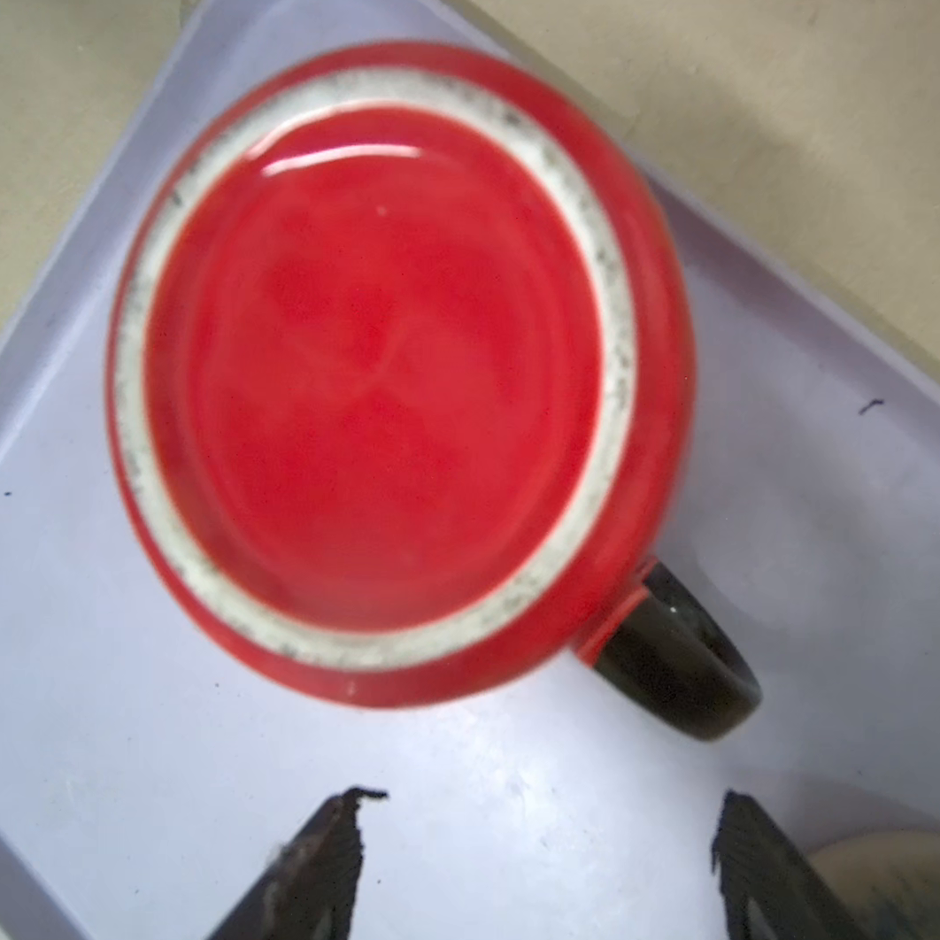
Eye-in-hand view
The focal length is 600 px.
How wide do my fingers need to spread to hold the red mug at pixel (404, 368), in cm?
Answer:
Roughly 8 centimeters.
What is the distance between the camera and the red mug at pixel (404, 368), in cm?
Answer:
About 8 centimeters from the camera.
